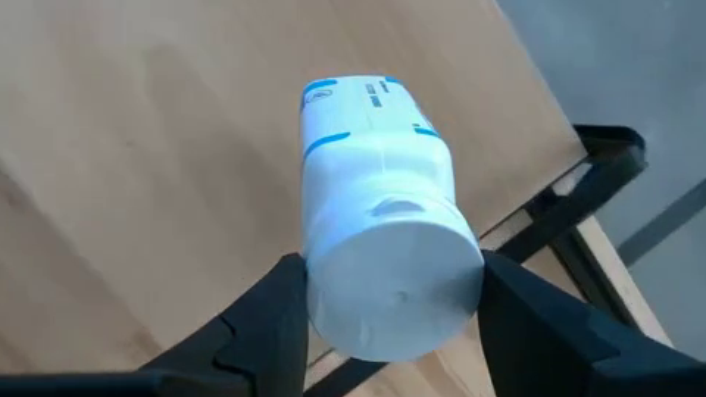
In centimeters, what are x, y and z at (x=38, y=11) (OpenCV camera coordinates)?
(-11.2, -6.7, 16.6)

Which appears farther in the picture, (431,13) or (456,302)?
(431,13)

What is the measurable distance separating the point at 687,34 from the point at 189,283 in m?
1.559

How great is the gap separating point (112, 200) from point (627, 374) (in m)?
0.178

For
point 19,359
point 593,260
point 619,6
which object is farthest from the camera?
point 619,6

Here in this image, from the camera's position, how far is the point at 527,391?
0.256 feet

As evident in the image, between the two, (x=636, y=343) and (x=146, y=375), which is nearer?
(x=146, y=375)

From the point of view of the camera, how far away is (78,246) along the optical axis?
183mm

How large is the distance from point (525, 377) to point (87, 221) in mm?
168

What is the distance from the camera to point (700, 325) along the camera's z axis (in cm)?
148.3

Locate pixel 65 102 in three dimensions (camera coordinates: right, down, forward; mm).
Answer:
(-106, -36, 173)

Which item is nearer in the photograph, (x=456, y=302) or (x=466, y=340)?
(x=456, y=302)

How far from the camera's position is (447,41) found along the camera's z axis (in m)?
0.191

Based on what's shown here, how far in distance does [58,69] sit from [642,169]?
22.1 cm

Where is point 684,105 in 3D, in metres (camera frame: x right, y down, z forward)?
(0.936, -0.264, 1.334)

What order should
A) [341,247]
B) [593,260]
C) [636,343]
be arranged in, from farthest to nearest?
[593,260] → [341,247] → [636,343]

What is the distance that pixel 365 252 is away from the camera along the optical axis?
0.304 feet

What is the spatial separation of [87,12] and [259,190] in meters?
0.089

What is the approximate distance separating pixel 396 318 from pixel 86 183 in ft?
0.456

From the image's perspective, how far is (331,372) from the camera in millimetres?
176

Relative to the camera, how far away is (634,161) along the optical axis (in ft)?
0.592

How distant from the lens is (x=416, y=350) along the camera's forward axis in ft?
0.346

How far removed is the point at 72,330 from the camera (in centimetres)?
33.0
